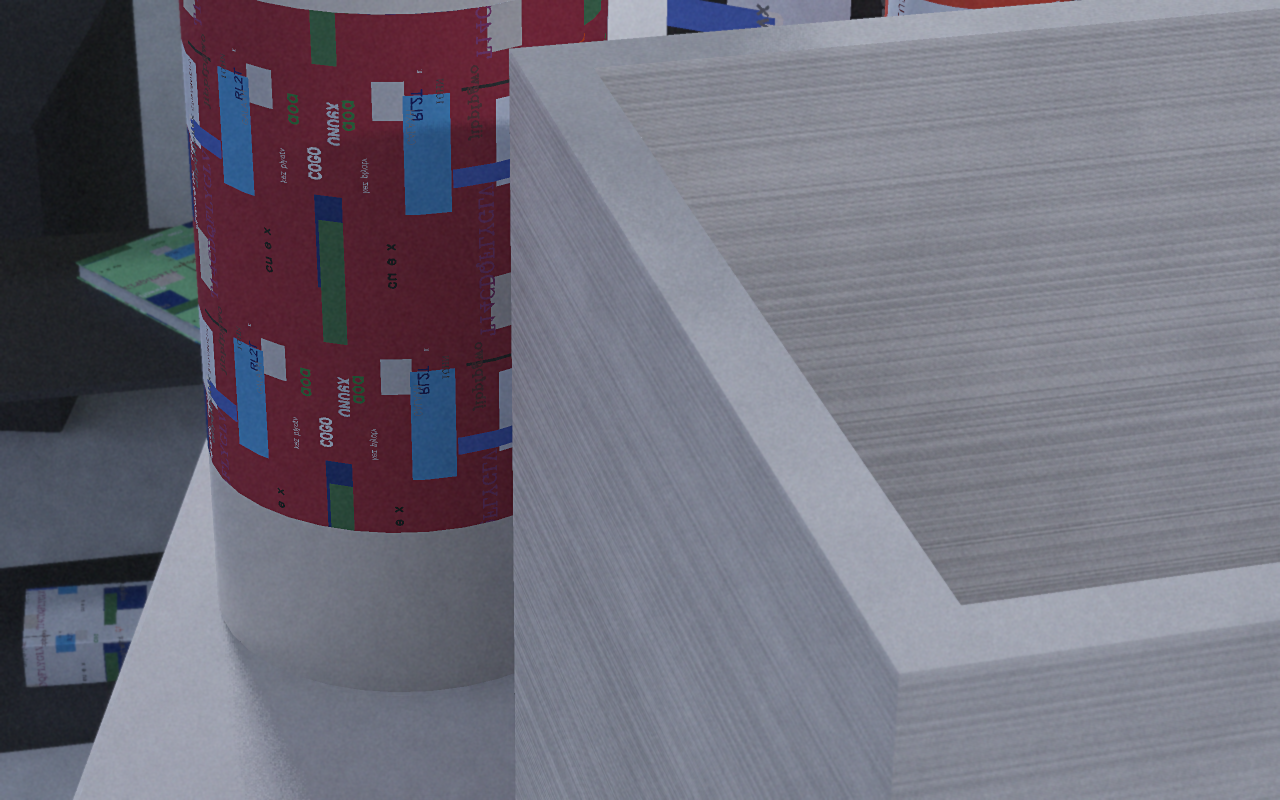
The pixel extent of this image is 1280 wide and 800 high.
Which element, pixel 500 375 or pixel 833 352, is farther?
pixel 500 375

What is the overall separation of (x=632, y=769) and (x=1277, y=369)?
0.546ft

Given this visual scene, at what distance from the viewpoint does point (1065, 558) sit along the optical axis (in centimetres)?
56.7

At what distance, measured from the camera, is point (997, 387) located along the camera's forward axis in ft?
1.786

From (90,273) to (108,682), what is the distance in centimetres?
31.4

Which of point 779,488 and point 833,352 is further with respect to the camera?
point 833,352

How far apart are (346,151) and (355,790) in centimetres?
13.2

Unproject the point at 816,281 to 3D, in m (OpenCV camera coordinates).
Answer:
(0.032, -0.021, 0.524)

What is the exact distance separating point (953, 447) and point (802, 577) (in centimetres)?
18.9

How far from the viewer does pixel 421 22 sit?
558 mm

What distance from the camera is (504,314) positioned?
0.594 metres

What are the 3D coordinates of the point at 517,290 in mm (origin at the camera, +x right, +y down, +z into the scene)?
(-22, -19, 516)

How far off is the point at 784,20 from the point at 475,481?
34.9 centimetres

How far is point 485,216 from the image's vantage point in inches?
22.89

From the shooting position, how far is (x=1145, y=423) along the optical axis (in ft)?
1.828

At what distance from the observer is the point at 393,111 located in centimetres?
56.6

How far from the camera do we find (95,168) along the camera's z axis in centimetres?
267.3

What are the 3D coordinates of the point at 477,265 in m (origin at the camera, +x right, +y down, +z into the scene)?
(-0.033, -0.027, 0.586)

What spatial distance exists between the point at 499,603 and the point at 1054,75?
18.1cm

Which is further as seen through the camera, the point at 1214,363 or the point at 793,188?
the point at 1214,363

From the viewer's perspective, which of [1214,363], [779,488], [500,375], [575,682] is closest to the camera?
[779,488]

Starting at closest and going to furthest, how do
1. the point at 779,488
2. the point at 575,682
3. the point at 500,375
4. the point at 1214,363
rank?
the point at 779,488
the point at 575,682
the point at 1214,363
the point at 500,375

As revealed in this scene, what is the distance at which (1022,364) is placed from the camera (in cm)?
54.4
